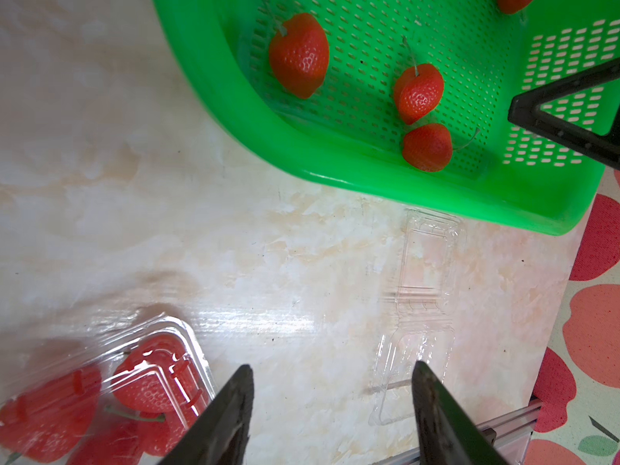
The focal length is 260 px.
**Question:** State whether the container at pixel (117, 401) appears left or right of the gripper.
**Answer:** left

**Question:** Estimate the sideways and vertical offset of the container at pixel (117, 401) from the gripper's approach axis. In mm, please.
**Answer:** 132 to the left / 76 down

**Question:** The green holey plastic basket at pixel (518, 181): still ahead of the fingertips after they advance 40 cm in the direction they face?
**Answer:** No.

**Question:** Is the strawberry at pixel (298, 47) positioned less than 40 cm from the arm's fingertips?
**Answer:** Yes.

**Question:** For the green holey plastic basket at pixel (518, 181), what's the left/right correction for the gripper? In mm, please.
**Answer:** 208 to the right

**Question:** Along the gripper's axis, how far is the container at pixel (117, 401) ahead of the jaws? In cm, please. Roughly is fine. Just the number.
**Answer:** 4

